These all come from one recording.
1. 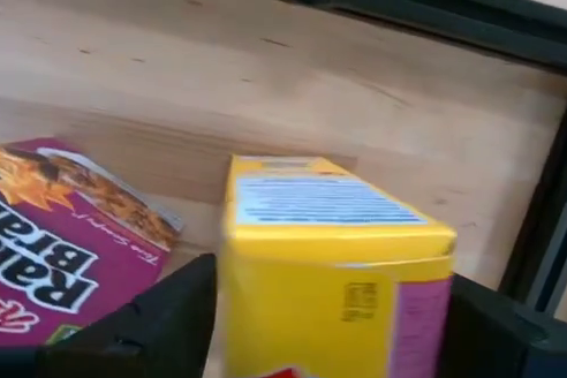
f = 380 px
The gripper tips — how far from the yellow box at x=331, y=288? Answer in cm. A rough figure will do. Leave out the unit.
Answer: 3
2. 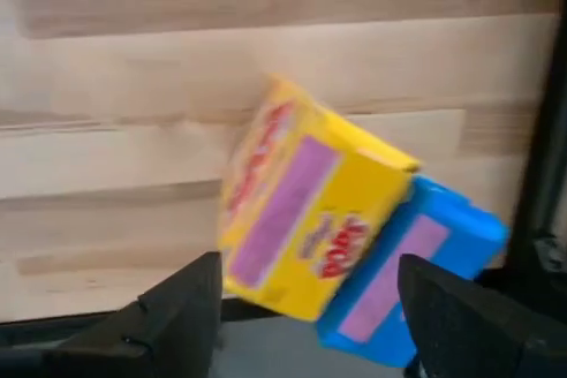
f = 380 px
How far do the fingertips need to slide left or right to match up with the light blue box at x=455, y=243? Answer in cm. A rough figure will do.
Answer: 5 to the right
